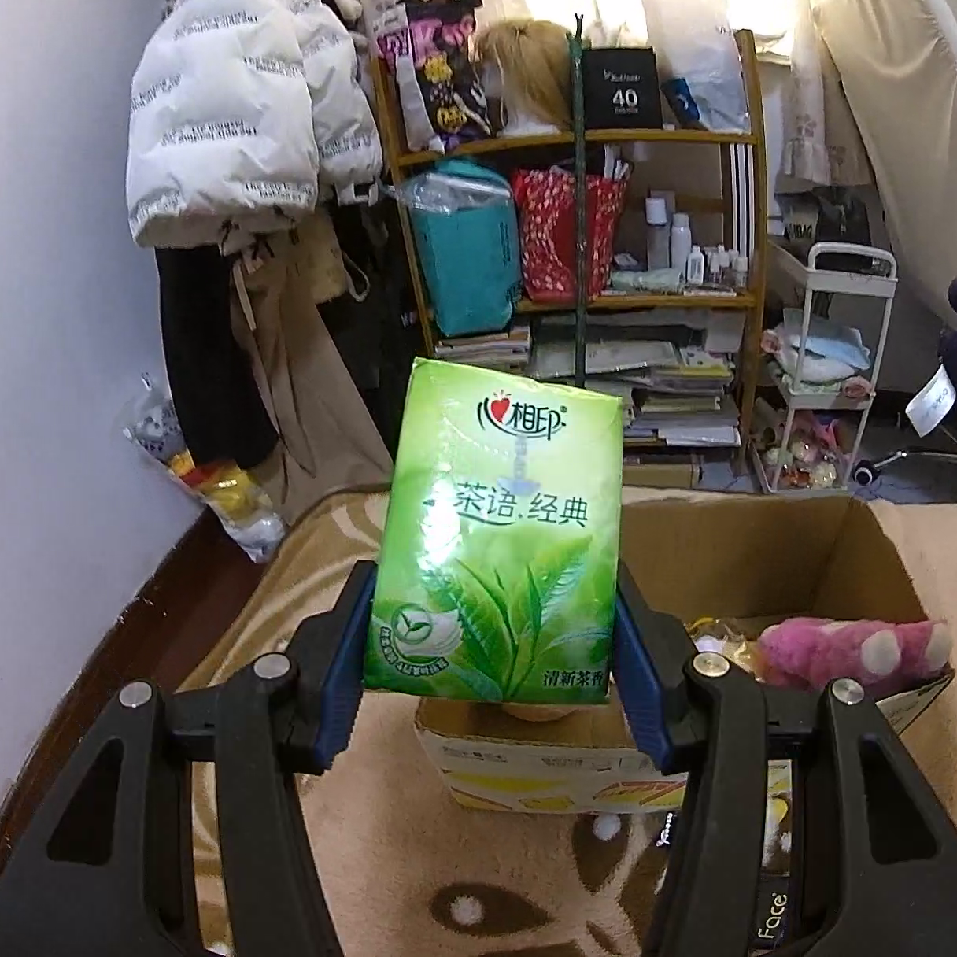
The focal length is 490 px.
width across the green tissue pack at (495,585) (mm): 49
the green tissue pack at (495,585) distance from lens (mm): 93
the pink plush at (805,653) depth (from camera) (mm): 187
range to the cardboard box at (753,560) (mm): 270
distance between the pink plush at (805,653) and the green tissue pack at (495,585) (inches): 7.7
